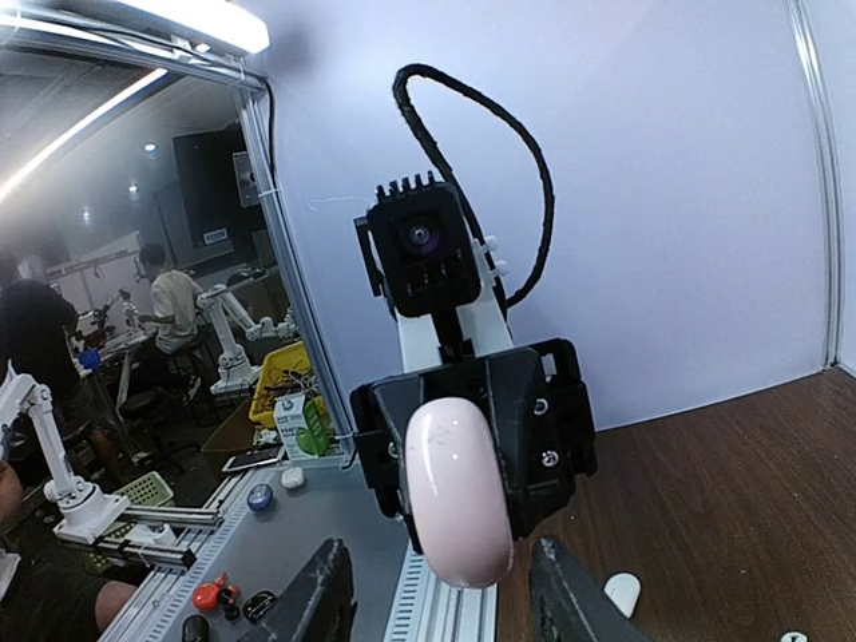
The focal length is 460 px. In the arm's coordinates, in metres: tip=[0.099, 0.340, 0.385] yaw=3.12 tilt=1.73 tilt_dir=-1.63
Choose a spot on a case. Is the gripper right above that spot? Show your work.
Case: pixel (459, 492)
Spot straight below the gripper: (441, 561)
Gap right in the image ≈ 0.008 m
Gap up in the image ≈ 0.004 m
Image right, in the arm's axes = (cos(yaw), sin(yaw)) = (cos(3.12), sin(3.12)) = (-1.000, 0.022)
Image up, in the arm's axes = (-sin(yaw), cos(yaw)) = (-0.022, -1.000)
Move = gap right × image right + gap up × image up = 0.008 × (-1.000, 0.022) + 0.004 × (-0.022, -1.000) = (-0.008, -0.004) m
New position = tip + move = (0.099, 0.340) + (-0.008, -0.004) = (0.091, 0.336) m
Distance to move = √((-0.008)² + (-0.004)²) = 0.009 m
Lined up (within 0.02 m)? 0.009 < 0.02, so yes
